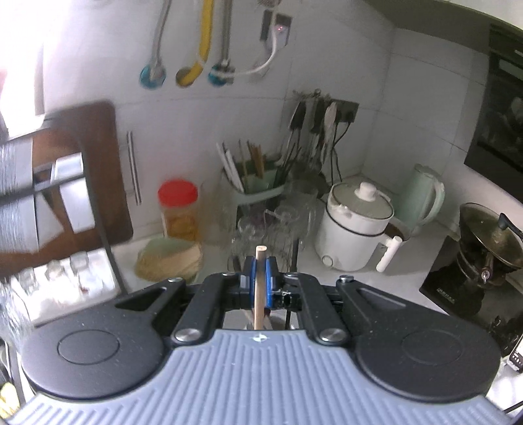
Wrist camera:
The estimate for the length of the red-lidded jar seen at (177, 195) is 139 mm.
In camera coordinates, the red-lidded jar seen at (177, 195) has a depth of 515 mm.
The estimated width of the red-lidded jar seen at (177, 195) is 83 mm.
